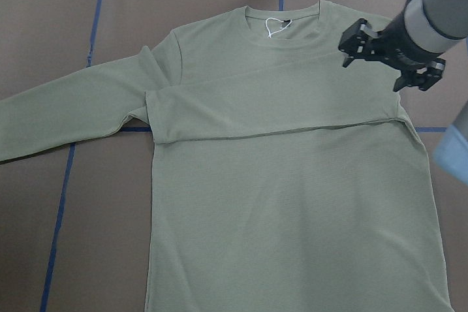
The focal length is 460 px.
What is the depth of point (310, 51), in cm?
96.5
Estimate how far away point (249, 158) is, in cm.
86.9
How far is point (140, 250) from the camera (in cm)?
81.2
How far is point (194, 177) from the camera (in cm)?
85.8
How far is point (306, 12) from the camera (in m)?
0.99
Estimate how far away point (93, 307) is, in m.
0.77
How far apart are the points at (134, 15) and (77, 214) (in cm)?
45.2
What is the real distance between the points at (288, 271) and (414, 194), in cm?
27.5
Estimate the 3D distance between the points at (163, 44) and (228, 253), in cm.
47.1
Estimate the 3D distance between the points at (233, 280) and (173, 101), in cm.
37.7
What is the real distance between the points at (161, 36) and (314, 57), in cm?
33.1
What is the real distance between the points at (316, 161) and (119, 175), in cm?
37.5
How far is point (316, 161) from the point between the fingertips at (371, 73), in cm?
21.0
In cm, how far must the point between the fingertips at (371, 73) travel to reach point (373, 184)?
21.8
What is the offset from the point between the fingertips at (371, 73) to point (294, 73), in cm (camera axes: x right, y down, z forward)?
-12.2, -5.1, 20.8
